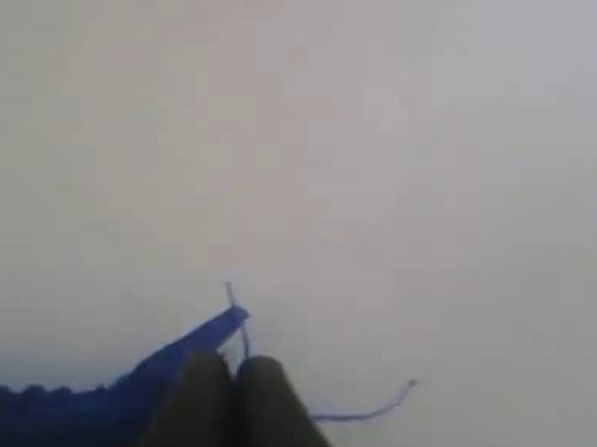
What's the depth to point (465, 320) (centimetres)? Reply in plain English. Answer: Depth: 15.1 cm.
So is point (307, 67) further from the camera than 30 cm, would you say? Reply YES or NO. Answer: NO
What's the depth to point (566, 200) (centimetres)? Reply in plain English. Answer: Close to 16.4 cm.
